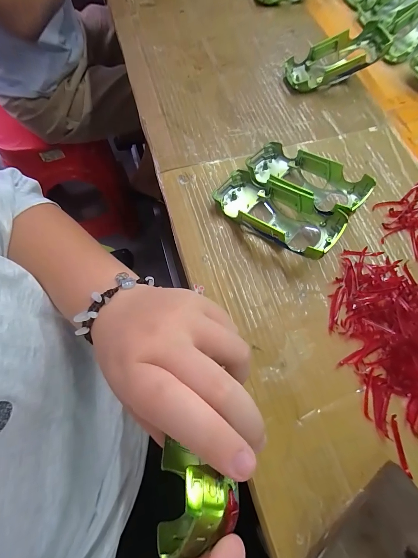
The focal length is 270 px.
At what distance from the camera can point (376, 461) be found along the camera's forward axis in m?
0.21

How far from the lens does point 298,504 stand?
0.658 ft

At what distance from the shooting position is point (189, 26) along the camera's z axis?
0.41m

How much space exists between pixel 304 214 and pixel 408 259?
12.2 cm

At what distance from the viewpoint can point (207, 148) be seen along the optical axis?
1.080ft

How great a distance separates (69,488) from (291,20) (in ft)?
2.25

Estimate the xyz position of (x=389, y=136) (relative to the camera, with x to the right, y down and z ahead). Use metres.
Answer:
(0.237, -0.188, 0.349)

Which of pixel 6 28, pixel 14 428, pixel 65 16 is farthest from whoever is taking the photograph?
pixel 65 16

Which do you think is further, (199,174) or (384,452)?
(199,174)

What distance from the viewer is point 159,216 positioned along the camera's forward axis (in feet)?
3.17

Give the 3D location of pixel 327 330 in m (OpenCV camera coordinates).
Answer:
(0.112, 0.048, 0.252)

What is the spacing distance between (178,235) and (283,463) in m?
0.23

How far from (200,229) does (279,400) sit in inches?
7.06

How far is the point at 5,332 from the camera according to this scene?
0.20m

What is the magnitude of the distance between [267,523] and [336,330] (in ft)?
0.54

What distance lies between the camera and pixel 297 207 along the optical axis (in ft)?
0.92

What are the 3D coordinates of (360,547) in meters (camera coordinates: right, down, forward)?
(0.106, 0.189, 0.186)

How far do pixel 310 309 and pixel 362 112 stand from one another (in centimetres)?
29.3

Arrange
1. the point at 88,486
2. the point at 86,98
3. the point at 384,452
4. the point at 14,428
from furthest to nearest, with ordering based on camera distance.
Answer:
the point at 86,98, the point at 88,486, the point at 384,452, the point at 14,428

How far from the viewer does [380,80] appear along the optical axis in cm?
38.9

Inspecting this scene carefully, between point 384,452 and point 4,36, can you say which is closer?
point 384,452

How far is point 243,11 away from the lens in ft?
1.42
